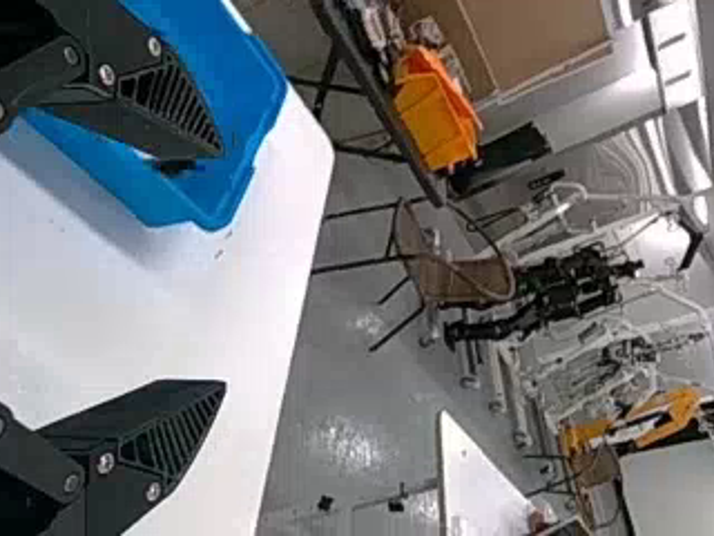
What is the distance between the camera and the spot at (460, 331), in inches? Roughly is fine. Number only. 133
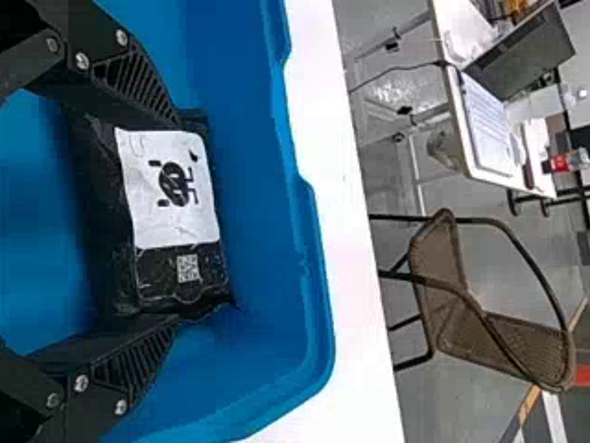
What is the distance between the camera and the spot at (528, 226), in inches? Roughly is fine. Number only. 173
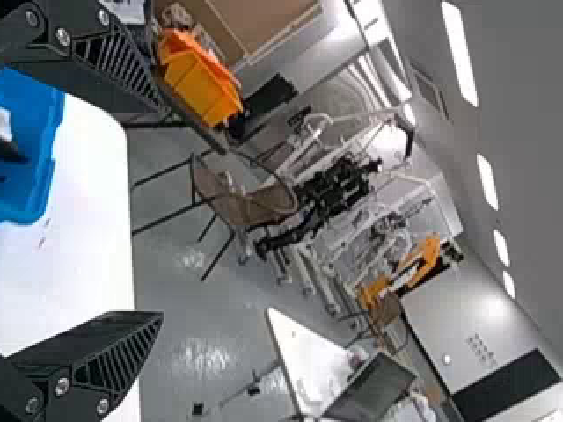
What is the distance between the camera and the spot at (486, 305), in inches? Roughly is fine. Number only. 283
